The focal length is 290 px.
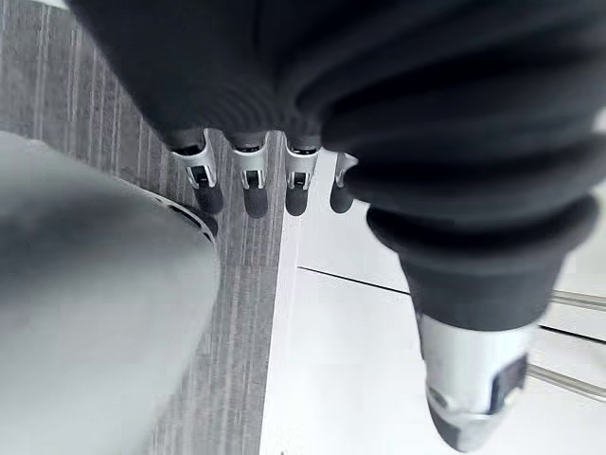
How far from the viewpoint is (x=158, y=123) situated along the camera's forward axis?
0.09 m

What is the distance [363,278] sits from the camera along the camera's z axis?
45.0 centimetres

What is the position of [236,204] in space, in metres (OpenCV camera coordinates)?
(-0.169, -0.070, 0.650)

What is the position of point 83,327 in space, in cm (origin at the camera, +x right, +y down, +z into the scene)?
(-7.5, 3.1, 9.4)

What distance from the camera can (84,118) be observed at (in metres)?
0.50

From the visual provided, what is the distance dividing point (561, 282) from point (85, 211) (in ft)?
0.99

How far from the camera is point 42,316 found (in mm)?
84

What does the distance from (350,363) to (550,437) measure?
28.5 cm

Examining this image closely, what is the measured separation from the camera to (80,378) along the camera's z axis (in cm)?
9.6

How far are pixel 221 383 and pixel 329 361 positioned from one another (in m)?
0.32

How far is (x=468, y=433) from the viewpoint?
7.0 centimetres

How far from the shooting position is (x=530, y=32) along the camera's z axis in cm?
3.5

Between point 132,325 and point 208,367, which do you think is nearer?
point 132,325

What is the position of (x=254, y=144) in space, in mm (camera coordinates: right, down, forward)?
(-29, -46, 146)

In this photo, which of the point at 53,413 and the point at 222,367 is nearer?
the point at 53,413

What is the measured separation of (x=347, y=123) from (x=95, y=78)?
64.2 centimetres

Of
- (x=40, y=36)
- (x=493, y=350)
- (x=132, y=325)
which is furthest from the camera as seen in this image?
(x=40, y=36)

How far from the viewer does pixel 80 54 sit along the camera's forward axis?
488 mm

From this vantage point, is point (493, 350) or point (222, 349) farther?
point (222, 349)

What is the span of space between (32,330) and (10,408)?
0.070ft

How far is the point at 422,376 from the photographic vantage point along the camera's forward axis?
341mm

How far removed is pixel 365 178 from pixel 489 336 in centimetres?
4.2

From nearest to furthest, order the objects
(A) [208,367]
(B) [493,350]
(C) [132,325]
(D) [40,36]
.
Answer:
(B) [493,350], (C) [132,325], (D) [40,36], (A) [208,367]
